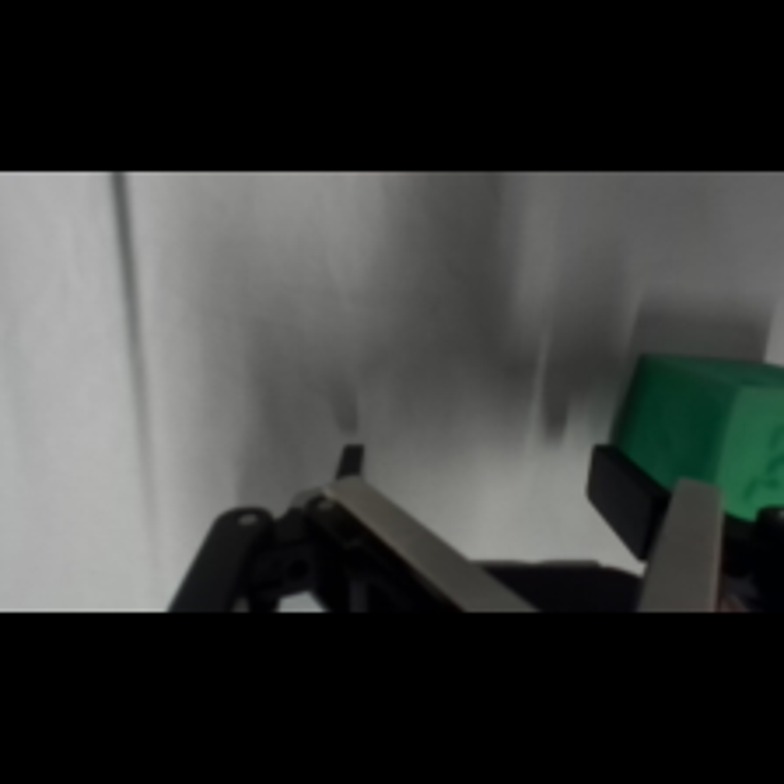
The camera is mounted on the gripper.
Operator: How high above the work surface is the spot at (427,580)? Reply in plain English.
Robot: Its height is 103 mm.
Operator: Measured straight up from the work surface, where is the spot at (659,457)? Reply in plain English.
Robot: Its height is 24 mm.
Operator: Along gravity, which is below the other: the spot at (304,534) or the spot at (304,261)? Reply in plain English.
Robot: It's the spot at (304,261).
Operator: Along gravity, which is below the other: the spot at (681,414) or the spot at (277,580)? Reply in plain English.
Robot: The spot at (681,414) is lower.
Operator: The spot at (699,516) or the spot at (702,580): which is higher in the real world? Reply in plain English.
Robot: It's the spot at (702,580).
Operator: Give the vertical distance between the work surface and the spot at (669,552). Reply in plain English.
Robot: Its height is 99 mm.
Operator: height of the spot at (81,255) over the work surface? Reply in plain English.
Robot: Its height is 0 mm.
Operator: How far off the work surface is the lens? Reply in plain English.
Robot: It's 168 mm up.
